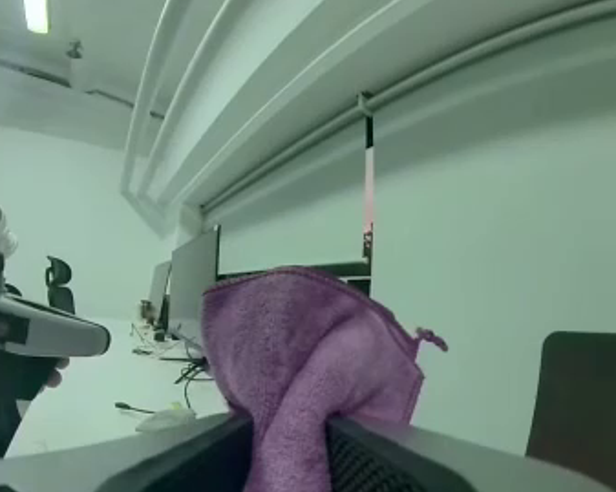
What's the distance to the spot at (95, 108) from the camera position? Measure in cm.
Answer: 226.7cm
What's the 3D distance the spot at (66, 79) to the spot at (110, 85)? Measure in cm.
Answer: 46.3cm
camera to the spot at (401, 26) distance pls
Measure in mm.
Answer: 660mm
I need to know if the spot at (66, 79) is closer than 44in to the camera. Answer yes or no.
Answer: no
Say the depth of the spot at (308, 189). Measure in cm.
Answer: 116.8cm
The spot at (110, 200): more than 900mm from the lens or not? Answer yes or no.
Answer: yes
